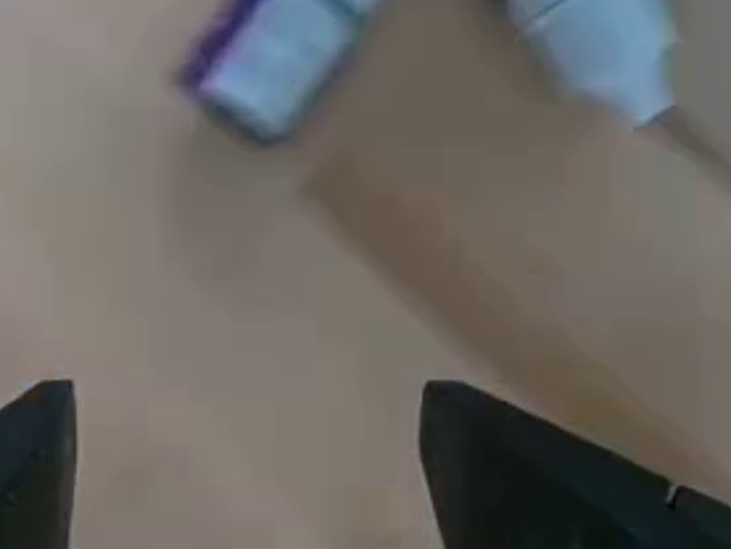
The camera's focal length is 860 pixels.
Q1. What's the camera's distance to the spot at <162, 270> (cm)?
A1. approximately 14.1cm

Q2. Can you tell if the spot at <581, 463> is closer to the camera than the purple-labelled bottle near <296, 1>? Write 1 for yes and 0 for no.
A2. 1

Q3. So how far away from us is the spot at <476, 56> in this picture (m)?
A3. approximately 0.141m

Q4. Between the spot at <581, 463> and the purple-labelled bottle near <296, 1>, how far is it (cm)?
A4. approximately 7.3cm

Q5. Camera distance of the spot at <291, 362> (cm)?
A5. approximately 14.2cm

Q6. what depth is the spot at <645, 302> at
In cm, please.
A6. approximately 14.2cm

